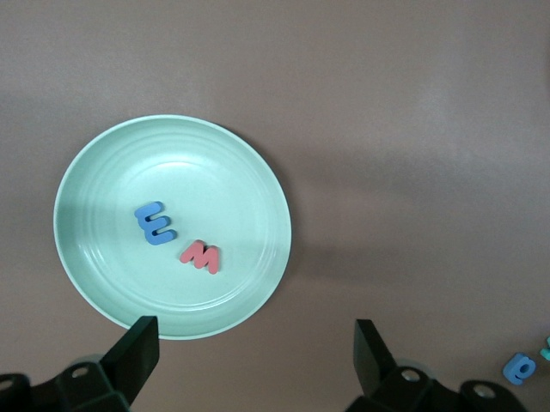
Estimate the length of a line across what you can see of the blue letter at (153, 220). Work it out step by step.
Real size ≈ 3.7 cm
Edge pixels: (146, 205), (164, 242)
Size in pixels = √((164 − 146)² + (242 − 205)²) = 41 px
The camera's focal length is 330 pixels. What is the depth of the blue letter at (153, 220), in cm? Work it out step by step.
Distance from the camera = focal length × real size ÷ size in pixels = 330 × 3.7 ÷ 41 = 29.8 cm
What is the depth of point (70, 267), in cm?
28.7
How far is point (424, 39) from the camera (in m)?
0.287
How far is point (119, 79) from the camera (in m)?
0.279
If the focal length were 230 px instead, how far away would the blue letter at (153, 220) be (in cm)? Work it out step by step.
Distance from the camera = focal length × real size ÷ size in pixels = 230 × 3.7 ÷ 41 = 20.8 cm
